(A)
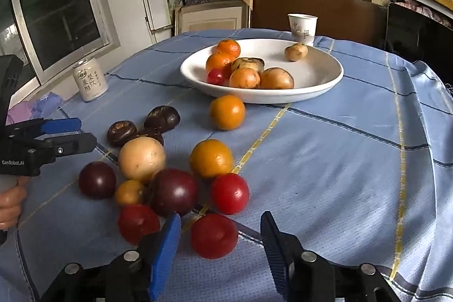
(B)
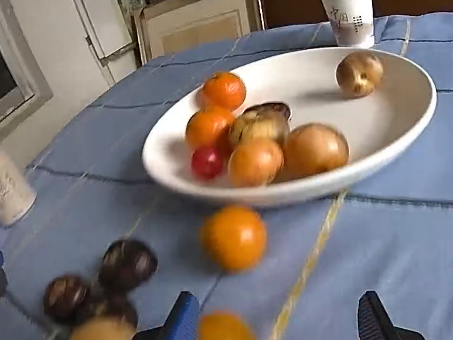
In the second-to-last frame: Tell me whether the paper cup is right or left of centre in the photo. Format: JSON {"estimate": "right"}
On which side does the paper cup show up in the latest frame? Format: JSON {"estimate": "right"}
